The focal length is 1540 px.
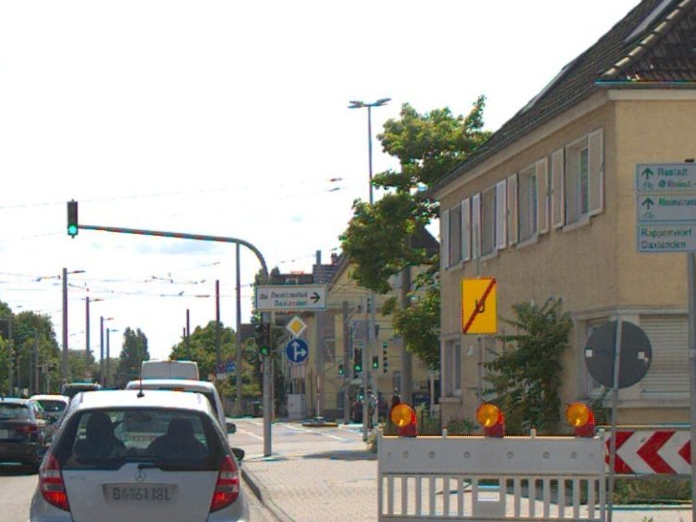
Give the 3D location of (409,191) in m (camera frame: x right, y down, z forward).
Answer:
(1.73, -1.89, 45.36)

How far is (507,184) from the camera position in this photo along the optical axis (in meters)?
31.9

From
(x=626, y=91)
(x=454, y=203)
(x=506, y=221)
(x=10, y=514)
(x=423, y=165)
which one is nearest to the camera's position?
(x=10, y=514)

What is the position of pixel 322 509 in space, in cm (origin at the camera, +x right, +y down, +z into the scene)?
(-36, 329, 2146)

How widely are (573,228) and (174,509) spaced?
16.9m

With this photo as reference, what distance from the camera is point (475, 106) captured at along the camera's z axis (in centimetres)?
4096

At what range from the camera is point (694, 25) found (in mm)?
26629

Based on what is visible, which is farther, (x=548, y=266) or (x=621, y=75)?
(x=548, y=266)

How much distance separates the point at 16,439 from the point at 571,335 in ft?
34.7

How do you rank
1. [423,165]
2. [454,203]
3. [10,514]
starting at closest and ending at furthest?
[10,514] → [454,203] → [423,165]

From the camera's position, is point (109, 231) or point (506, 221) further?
point (109, 231)

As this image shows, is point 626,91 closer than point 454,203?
Yes

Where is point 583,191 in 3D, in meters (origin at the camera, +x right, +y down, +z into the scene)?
(4.08, -1.14, 27.95)

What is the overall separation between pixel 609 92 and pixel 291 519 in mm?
9188

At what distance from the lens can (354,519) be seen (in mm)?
19547

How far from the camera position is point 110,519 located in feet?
37.8

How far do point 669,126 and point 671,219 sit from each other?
39.6 feet

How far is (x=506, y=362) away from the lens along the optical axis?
92.7 feet

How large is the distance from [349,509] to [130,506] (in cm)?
983

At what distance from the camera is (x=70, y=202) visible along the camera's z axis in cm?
3821

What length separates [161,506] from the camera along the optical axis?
11588mm

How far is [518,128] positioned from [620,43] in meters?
3.05

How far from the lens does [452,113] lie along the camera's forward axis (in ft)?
142
